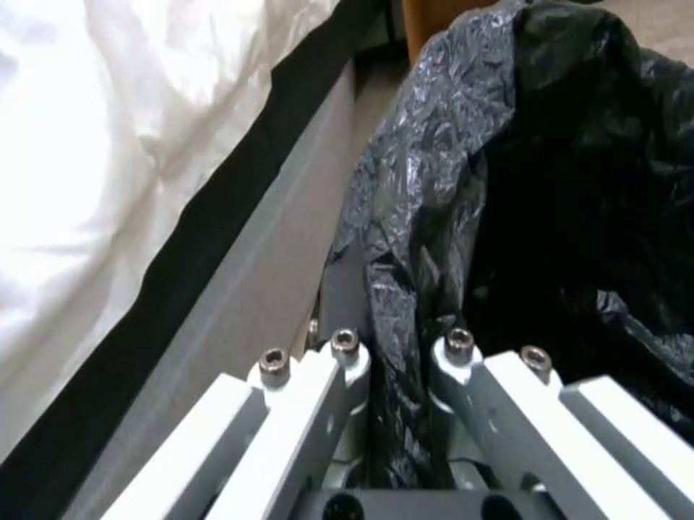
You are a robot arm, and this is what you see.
From the lens, the surface at column 526, row 408 is about 0.072 metres away.
In camera coordinates, the surface at column 614, row 141 has a depth of 0.164 metres.
Of the surface at column 125, row 204 and the surface at column 197, row 497, the shallower in depth is the surface at column 197, row 497.
